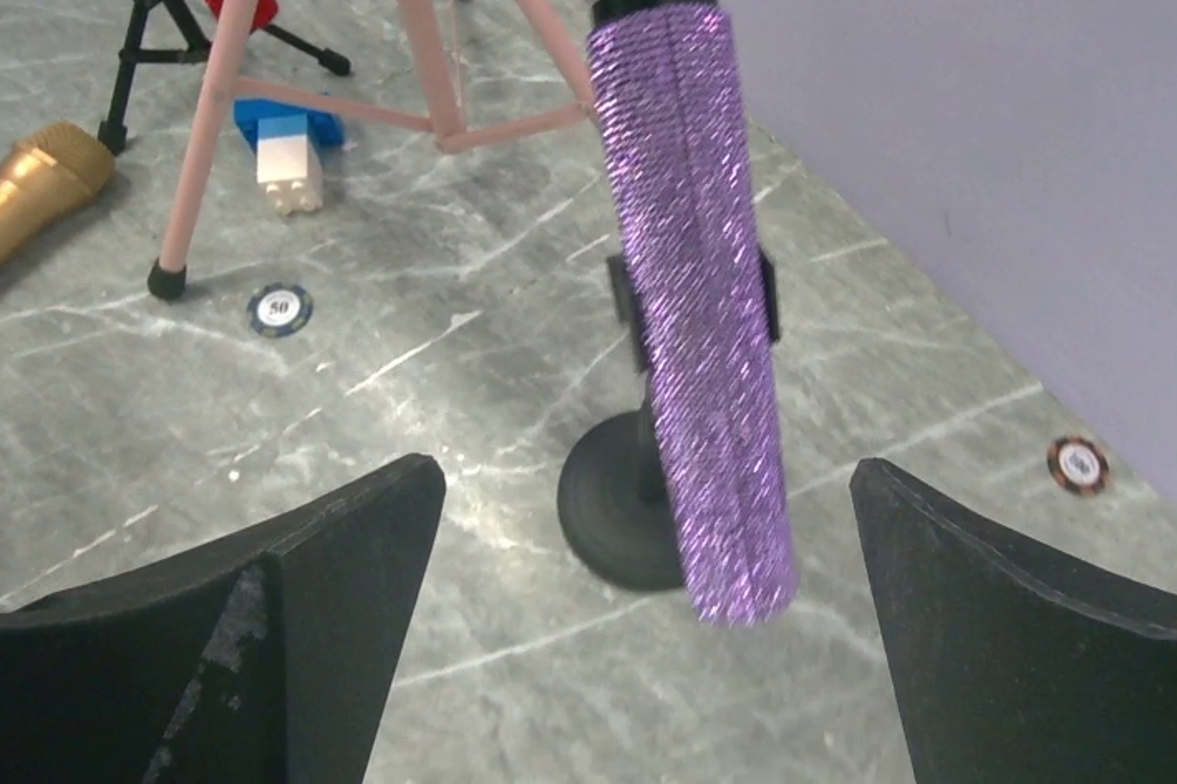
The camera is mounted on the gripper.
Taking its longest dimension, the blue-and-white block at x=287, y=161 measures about 2.6 in.
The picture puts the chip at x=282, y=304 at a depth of 18.4 in.
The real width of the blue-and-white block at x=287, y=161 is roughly 1.5 in.
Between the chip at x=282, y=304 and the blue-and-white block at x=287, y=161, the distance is 3.9 in.
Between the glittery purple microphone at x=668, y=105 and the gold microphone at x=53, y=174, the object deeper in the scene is the gold microphone.
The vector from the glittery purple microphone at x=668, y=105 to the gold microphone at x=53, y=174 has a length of 18.9 in.
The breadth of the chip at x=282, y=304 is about 1.6 in.
